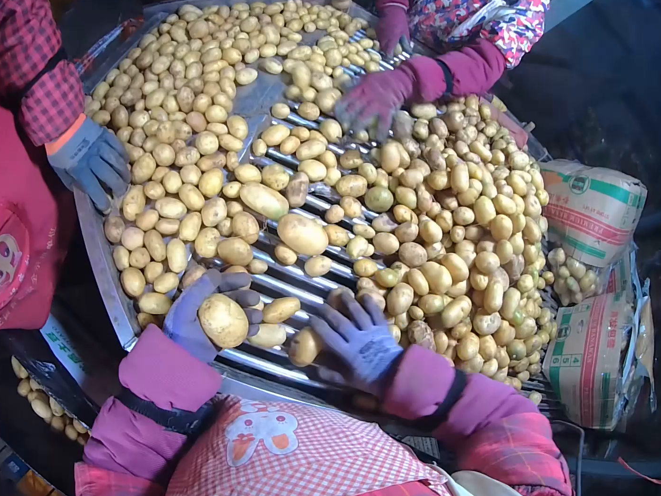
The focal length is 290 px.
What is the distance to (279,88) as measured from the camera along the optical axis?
52.2 centimetres

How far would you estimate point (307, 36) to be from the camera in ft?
1.953

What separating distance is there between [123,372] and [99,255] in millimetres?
167

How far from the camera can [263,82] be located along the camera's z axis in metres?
0.506

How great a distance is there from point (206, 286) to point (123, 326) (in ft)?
0.458

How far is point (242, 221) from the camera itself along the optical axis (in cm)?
40.3

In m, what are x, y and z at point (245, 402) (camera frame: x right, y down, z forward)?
(-0.091, 0.173, 0.280)

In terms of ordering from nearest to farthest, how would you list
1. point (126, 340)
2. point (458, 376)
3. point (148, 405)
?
point (148, 405) < point (126, 340) < point (458, 376)

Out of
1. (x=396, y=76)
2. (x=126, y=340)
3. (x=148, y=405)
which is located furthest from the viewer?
(x=396, y=76)

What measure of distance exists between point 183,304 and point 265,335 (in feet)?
0.451

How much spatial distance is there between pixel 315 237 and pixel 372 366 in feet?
0.657

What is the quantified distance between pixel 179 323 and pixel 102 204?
232mm

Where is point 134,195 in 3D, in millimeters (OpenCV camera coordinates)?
(-282, -76, 347)

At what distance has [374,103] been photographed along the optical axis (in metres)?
0.514

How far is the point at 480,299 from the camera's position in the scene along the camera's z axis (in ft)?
1.554

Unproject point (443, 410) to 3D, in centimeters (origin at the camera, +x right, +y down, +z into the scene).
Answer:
(14.9, 20.5, 31.0)

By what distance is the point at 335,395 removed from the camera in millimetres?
455

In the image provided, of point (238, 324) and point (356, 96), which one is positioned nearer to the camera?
point (238, 324)

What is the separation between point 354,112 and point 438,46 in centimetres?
42.8

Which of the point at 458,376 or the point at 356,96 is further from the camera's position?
the point at 356,96

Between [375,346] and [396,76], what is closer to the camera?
[375,346]

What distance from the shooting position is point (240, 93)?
489 millimetres

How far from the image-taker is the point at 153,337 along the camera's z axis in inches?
9.75
